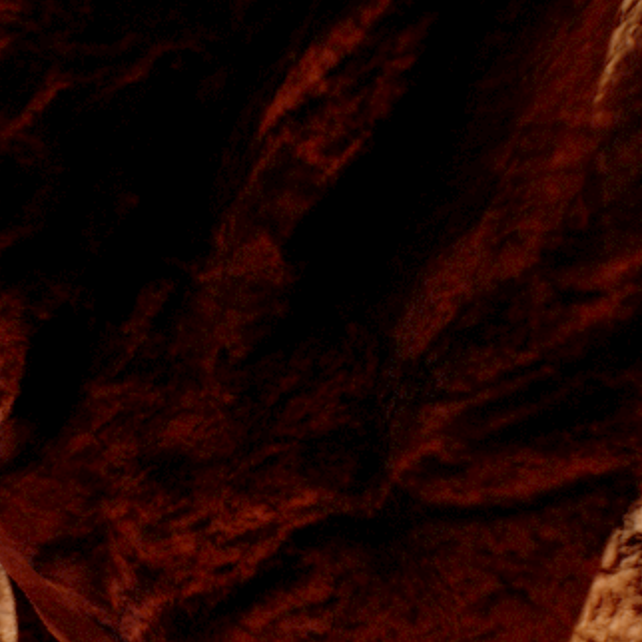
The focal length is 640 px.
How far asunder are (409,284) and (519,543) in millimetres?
1306

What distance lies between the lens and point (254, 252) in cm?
368

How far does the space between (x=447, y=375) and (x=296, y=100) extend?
1509 millimetres

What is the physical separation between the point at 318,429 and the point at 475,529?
112 centimetres

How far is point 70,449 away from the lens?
4.89 m

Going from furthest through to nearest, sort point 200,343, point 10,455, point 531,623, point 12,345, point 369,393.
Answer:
point 10,455 > point 12,345 > point 200,343 > point 369,393 > point 531,623

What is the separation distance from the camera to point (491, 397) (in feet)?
8.46

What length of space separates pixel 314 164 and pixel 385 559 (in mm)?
1974

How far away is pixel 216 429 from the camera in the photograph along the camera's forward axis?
4137mm

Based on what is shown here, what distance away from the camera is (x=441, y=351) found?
2.71 metres

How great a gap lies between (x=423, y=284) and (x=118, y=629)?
3699mm

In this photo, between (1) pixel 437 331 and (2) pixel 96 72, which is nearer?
(1) pixel 437 331

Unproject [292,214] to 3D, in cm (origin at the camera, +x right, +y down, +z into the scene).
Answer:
(-17, -52, 343)

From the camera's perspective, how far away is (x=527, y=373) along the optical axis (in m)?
2.53

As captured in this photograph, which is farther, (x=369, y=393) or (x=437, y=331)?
(x=369, y=393)

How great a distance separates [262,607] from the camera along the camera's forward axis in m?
3.53

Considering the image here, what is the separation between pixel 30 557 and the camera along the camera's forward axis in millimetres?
4946

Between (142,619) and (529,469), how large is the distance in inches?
121

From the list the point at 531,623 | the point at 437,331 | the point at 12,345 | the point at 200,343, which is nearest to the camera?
the point at 531,623

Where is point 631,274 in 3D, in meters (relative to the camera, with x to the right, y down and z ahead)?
(1.00, -0.12, 2.32)

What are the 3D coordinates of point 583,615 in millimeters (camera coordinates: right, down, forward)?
(918, 1046, 2250)

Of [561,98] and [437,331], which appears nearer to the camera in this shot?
[561,98]

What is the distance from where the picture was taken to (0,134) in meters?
3.70
